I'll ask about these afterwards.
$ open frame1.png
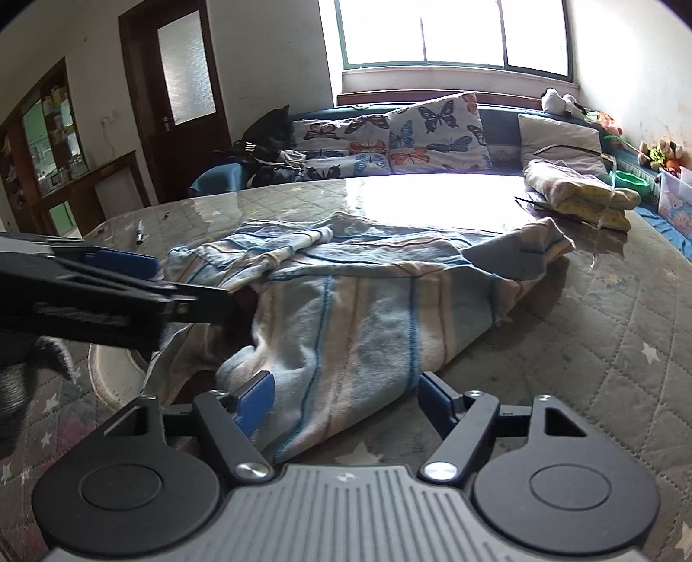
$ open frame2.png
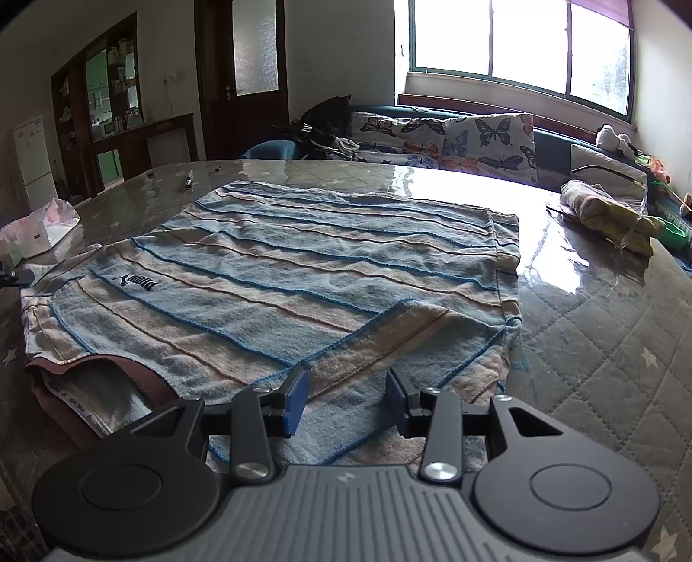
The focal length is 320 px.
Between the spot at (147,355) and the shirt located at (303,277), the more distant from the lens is the shirt located at (303,277).
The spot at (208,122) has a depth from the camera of 229.4 cm.
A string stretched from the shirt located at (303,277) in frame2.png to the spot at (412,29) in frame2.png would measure 289.2 cm.
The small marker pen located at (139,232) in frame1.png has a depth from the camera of 51.8 cm.
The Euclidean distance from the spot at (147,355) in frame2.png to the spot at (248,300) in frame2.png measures 8.7 cm.
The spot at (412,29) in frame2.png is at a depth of 196.6 cm.
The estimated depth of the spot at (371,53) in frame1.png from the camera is 211.7 cm.
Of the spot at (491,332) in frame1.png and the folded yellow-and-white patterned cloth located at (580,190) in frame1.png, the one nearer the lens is the spot at (491,332) in frame1.png.
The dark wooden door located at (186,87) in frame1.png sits 206.7 cm from the camera.
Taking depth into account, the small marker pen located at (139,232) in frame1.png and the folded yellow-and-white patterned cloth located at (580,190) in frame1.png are 74.0 cm apart.
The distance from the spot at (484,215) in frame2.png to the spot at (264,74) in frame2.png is 277.3 cm.
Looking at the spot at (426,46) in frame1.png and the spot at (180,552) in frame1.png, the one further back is the spot at (426,46) in frame1.png.
